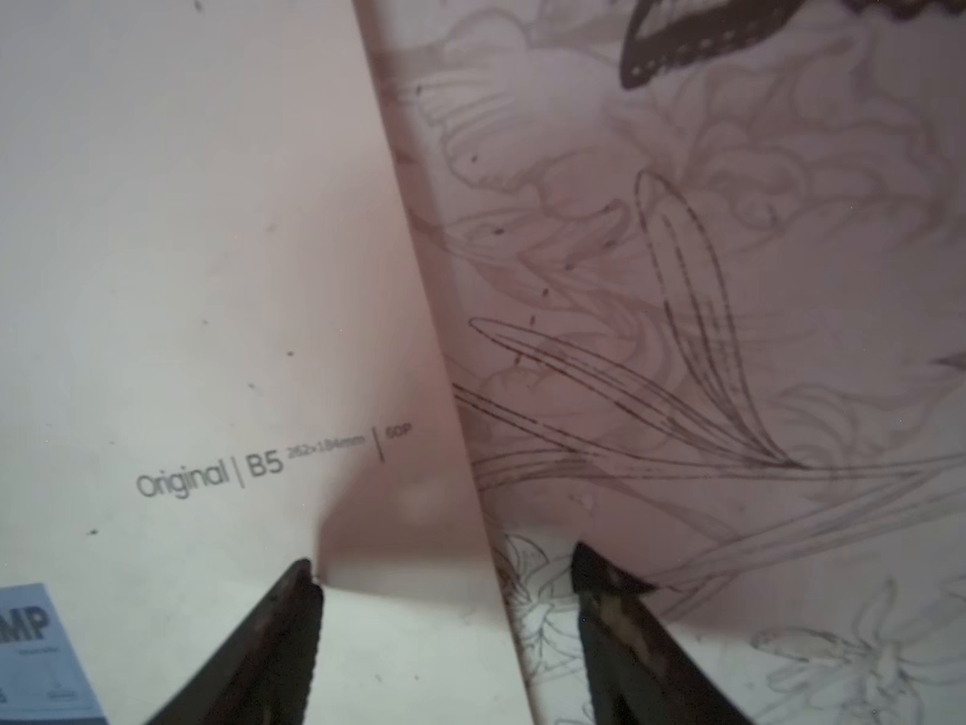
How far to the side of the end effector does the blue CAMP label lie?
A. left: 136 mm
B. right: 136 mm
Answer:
A
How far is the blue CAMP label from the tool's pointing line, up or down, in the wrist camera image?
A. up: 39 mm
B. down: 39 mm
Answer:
B
